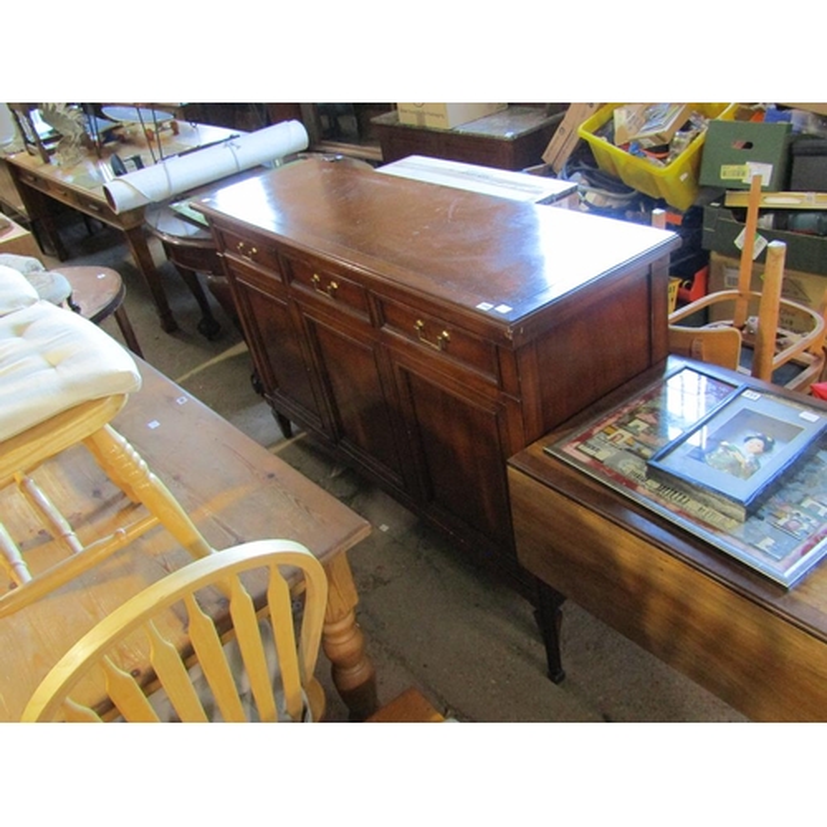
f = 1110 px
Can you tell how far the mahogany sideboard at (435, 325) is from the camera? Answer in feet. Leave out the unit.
8.6
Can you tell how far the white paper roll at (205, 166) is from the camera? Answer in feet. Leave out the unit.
13.7
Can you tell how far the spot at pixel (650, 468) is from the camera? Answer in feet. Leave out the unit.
8.1
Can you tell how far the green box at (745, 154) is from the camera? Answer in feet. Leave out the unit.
11.6
